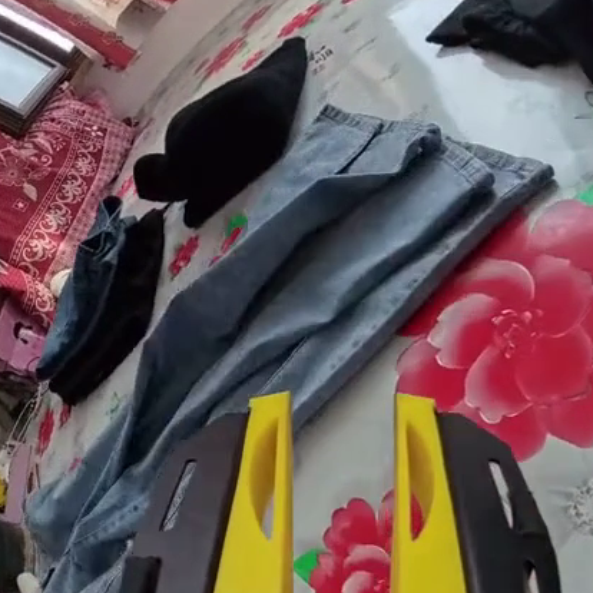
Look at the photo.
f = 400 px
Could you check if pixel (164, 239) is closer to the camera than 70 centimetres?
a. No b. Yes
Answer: a
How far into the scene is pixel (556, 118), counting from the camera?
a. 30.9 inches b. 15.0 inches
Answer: b
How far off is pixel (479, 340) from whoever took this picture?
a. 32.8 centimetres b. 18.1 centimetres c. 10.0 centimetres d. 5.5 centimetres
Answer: a
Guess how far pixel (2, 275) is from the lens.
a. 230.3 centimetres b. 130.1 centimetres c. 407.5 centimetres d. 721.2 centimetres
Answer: b
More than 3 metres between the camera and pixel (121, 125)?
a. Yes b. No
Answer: b
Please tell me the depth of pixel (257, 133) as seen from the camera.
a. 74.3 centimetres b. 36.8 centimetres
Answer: a
